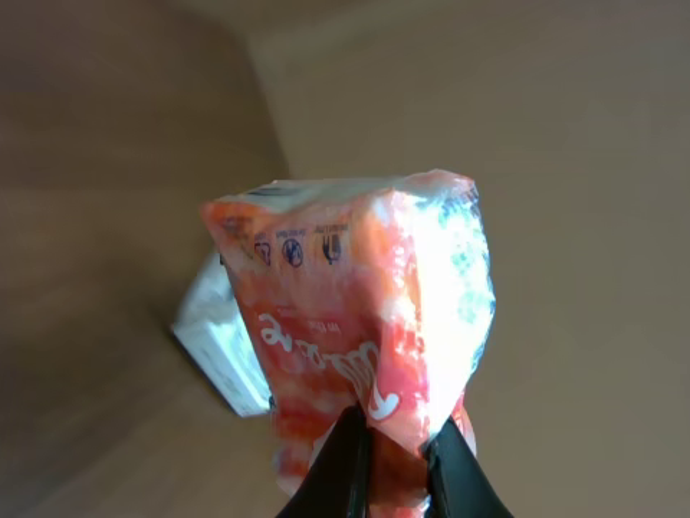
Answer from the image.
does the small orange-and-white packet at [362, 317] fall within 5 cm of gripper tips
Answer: yes
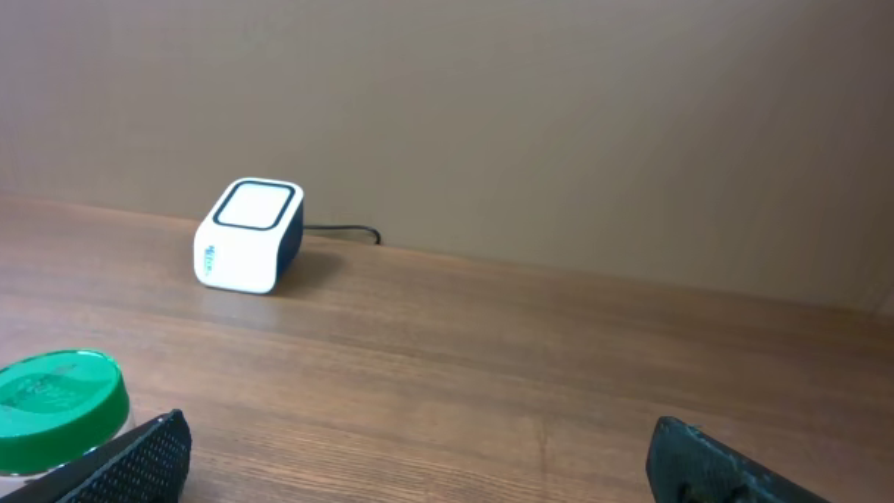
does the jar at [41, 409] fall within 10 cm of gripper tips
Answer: no
